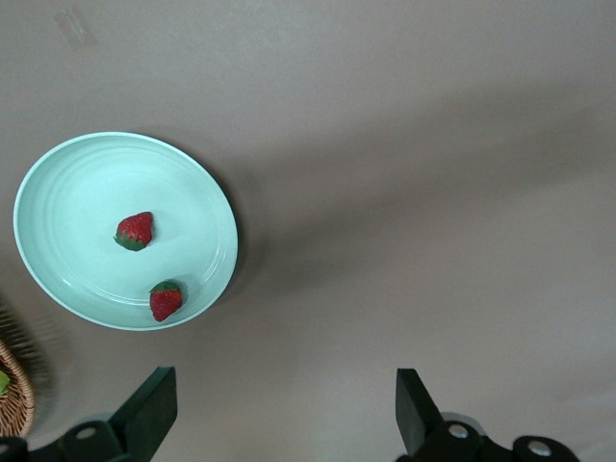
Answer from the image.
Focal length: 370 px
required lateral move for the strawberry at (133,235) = Left
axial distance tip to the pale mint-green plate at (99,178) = 19.0 cm
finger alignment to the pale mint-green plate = 18.7 cm left, 9.9 cm up
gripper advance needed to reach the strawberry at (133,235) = 18.0 cm
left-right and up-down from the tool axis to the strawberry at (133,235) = 15.3 cm left, 4.7 cm up
